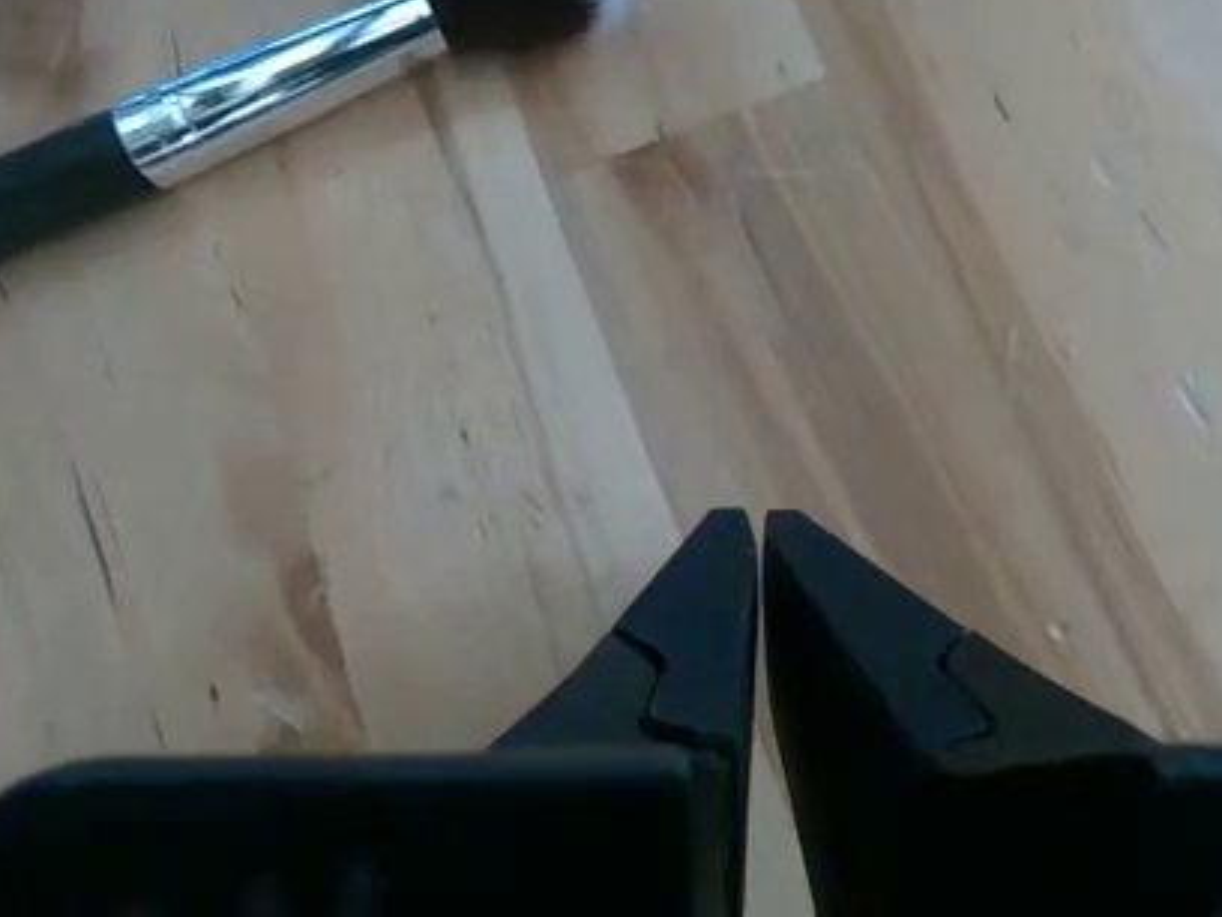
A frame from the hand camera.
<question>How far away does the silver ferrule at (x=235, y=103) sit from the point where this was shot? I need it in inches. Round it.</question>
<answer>Around 5 inches.</answer>
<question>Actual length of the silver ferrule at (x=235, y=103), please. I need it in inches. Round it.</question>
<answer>Around 2 inches.</answer>
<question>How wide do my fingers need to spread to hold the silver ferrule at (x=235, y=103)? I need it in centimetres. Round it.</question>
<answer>Around 1 centimetre.</answer>
